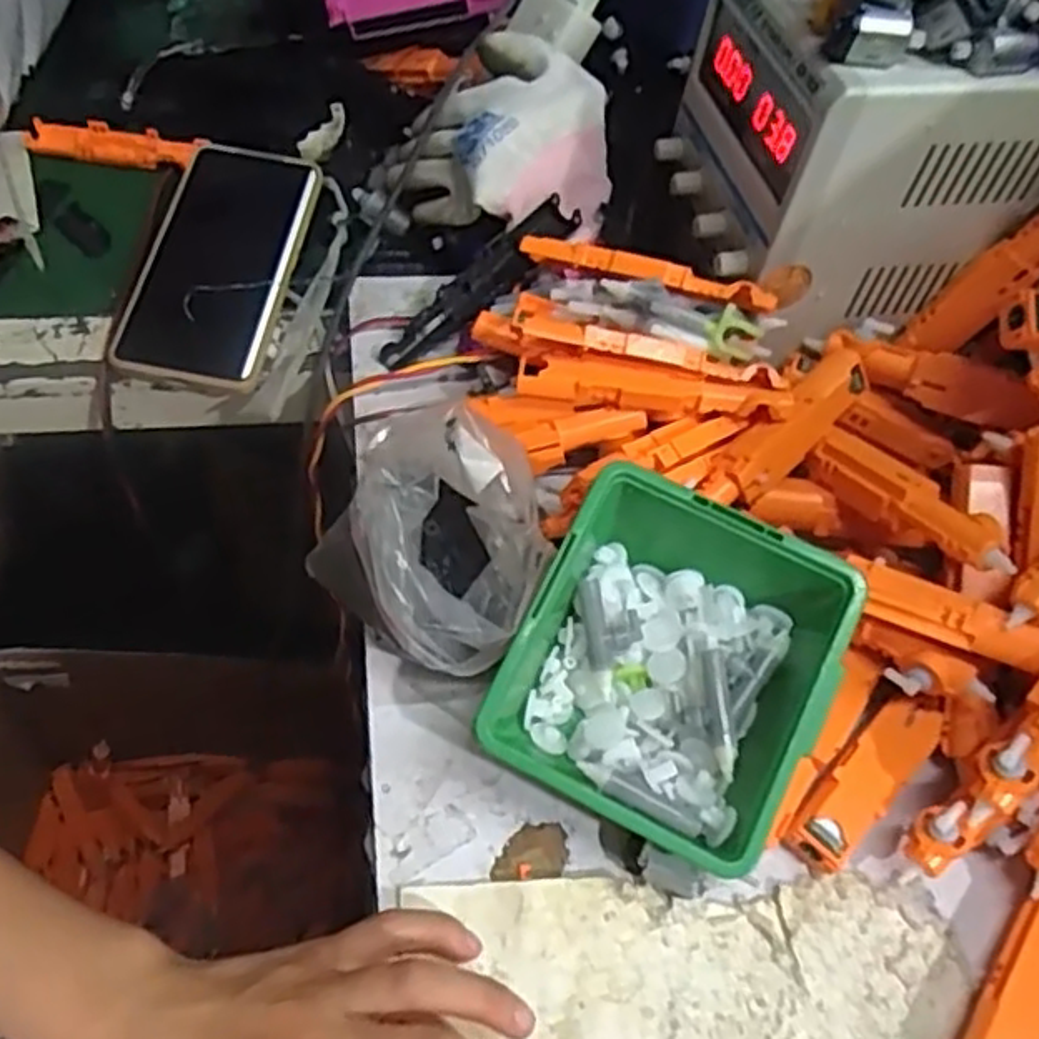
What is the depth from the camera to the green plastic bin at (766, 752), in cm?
37.3
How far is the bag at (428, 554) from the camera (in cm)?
38.4
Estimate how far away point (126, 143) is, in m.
0.605
